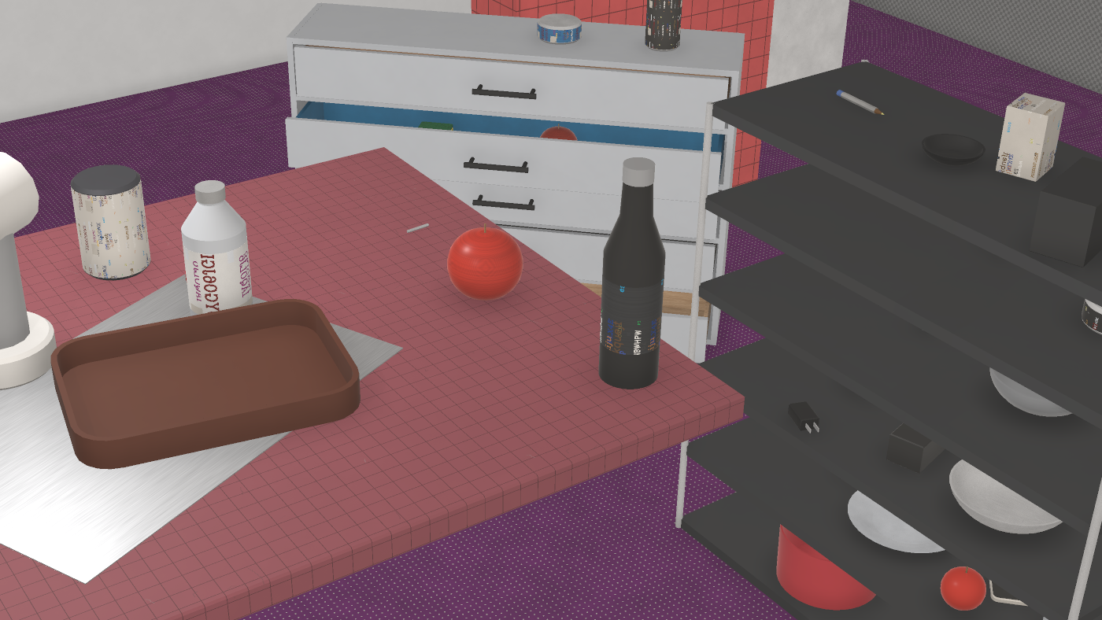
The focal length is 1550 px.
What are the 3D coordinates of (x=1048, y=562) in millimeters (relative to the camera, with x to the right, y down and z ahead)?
(659, 335, 2047)

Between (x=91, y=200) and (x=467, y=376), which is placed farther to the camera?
(x=91, y=200)

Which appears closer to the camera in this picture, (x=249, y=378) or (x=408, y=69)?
(x=249, y=378)

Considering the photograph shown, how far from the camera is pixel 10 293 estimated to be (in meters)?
1.493

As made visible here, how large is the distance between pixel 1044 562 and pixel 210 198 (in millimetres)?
1195

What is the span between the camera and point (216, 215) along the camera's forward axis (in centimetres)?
157.0

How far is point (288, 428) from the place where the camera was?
4.775 ft

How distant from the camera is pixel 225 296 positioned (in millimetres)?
1601

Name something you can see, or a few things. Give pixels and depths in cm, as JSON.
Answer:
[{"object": "can", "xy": [111, 222], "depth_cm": 167.0}]

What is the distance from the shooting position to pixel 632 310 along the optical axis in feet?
4.888

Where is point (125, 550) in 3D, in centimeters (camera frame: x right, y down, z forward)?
(-35.7, 20.2, 129.9)

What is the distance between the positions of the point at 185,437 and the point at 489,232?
416mm

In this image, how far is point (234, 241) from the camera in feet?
5.181

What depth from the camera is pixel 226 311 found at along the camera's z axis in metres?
1.590

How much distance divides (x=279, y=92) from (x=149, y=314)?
2723mm

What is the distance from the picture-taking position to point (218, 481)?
1.387m

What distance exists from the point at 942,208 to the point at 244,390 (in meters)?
0.926

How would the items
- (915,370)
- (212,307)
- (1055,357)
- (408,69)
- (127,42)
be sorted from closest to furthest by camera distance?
(212,307) < (1055,357) < (915,370) < (408,69) < (127,42)
